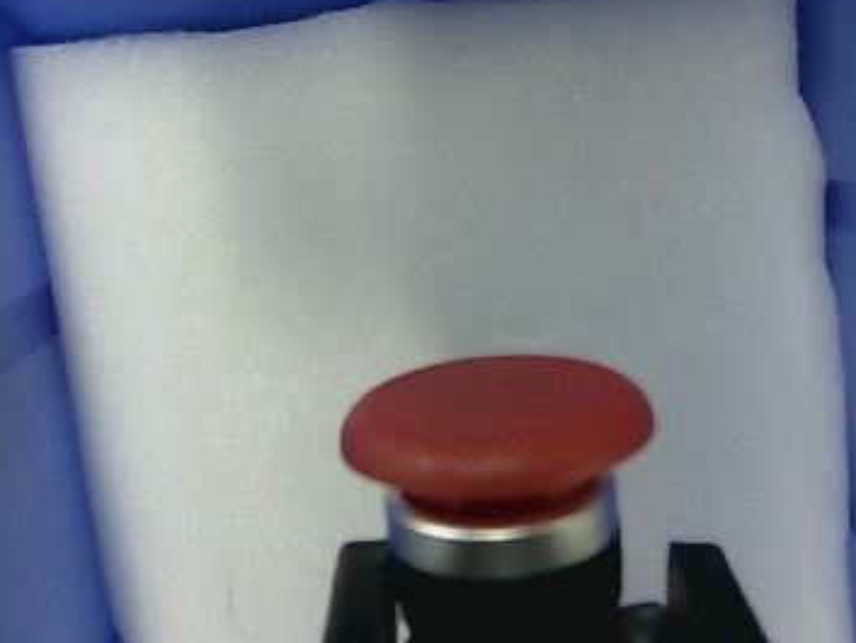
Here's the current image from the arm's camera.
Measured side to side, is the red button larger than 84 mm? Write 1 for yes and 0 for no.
0
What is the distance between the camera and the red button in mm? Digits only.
140
